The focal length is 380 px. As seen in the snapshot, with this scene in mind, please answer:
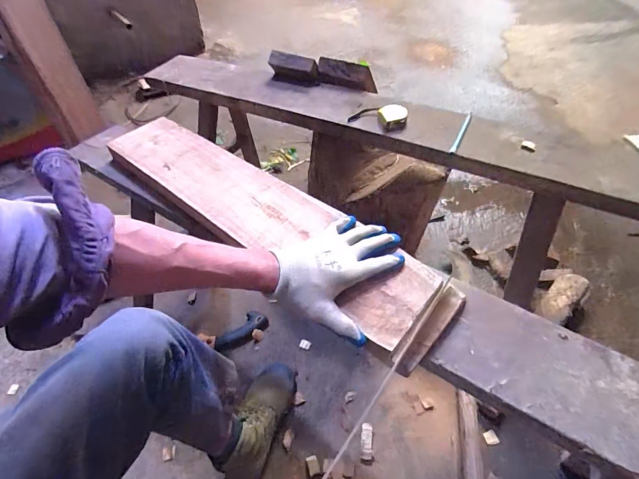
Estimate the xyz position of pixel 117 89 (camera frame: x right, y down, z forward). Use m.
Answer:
(-0.961, -0.713, 1.727)

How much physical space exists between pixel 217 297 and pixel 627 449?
0.938 m

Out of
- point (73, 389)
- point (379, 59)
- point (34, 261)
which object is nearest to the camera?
point (34, 261)

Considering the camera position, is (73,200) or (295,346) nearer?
(73,200)

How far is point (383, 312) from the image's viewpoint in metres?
0.457

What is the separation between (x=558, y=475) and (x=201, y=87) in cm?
115.1

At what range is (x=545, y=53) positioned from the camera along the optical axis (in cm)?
223.5

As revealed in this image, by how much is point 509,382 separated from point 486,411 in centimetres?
51.0

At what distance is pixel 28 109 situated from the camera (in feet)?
4.640

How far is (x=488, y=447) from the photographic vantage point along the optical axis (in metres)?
0.820

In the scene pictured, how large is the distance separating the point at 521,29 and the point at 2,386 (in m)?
2.916

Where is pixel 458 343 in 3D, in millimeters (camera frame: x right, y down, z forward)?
(166, 125, 465)

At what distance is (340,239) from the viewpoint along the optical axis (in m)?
0.501

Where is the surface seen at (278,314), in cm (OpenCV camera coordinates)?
(-11.2, 20.0, 100.4)

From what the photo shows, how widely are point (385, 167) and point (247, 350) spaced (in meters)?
0.602

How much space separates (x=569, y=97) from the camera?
5.531ft

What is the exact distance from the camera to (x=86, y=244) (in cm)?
28.8

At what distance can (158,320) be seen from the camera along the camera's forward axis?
0.479 metres

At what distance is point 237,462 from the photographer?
30.73 inches

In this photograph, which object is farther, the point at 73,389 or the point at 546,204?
the point at 546,204

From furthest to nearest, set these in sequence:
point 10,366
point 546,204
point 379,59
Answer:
point 379,59
point 10,366
point 546,204

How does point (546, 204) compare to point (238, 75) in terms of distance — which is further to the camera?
point (238, 75)

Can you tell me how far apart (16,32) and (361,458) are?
168.1cm
